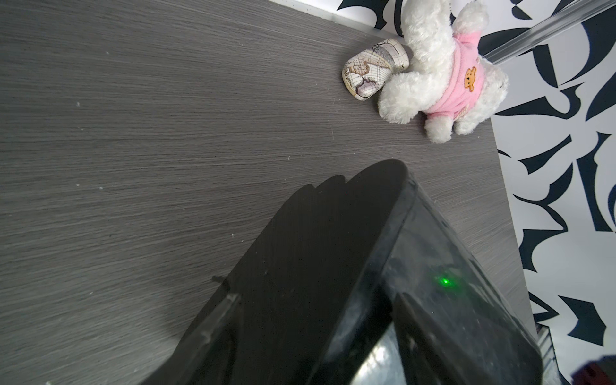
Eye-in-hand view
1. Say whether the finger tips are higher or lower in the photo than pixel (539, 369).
higher
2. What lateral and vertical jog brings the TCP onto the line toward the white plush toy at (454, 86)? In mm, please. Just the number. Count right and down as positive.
(248, -63)
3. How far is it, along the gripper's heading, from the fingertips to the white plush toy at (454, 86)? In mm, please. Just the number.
350
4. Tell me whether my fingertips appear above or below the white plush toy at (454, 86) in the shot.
below
